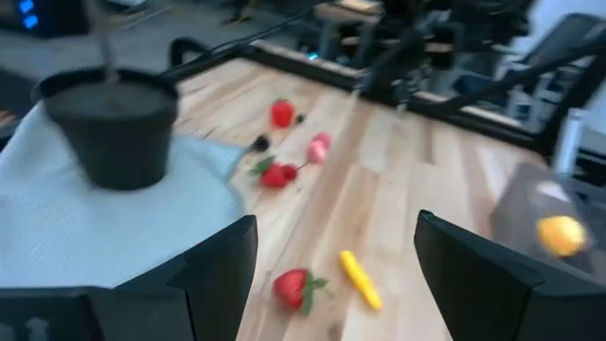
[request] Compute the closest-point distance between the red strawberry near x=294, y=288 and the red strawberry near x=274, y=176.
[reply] approximately 5 inches
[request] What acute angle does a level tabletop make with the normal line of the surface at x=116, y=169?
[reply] approximately 7 deg
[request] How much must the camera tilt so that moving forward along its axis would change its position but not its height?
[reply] approximately 35 deg
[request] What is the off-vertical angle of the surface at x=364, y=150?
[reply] approximately 90 deg
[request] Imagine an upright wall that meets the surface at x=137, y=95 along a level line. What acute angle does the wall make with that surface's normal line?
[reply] approximately 4 deg
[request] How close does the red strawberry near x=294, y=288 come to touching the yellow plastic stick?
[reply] approximately 1 inch
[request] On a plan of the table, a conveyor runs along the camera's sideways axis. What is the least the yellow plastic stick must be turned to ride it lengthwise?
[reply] approximately 62 deg
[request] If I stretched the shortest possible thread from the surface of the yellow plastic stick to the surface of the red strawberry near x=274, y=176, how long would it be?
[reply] approximately 5 inches
